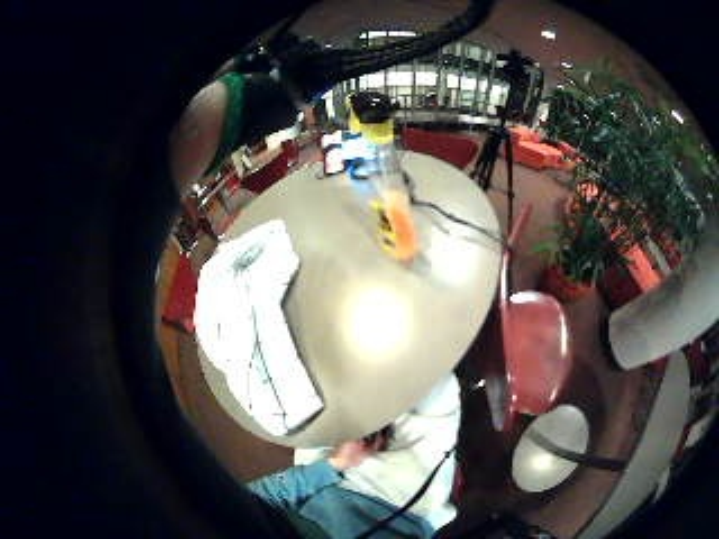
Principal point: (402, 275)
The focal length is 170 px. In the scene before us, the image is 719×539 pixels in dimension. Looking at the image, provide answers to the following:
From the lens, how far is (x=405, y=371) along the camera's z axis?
19.5 centimetres

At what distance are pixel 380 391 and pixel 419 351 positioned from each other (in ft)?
0.233

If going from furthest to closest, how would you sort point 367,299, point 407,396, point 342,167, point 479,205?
point 342,167 > point 479,205 > point 367,299 > point 407,396

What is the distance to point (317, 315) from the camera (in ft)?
0.809

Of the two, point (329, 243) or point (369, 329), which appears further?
point (329, 243)

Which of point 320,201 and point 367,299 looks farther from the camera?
point 320,201

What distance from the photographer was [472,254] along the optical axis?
284 mm

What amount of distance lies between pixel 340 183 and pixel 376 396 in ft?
1.847

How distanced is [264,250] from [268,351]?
0.230 metres

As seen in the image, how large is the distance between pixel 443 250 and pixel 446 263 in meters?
0.030

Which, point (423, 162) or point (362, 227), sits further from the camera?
point (423, 162)

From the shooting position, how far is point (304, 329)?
235 mm

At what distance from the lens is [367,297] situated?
25.7 cm

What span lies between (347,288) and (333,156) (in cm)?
51.8

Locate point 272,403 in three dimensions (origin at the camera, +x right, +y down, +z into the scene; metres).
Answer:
(-0.177, 0.176, 0.155)

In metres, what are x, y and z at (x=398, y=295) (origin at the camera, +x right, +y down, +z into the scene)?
(-0.005, 0.030, 0.254)

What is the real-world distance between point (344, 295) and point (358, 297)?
2.4 cm

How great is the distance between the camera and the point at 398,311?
0.241m

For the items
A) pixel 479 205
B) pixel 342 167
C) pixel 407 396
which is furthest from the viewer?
pixel 342 167

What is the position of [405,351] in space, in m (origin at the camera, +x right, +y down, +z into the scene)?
(0.004, 0.099, 0.209)

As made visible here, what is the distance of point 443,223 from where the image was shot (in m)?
0.331

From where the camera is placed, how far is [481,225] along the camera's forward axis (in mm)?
322

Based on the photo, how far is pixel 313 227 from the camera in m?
0.366
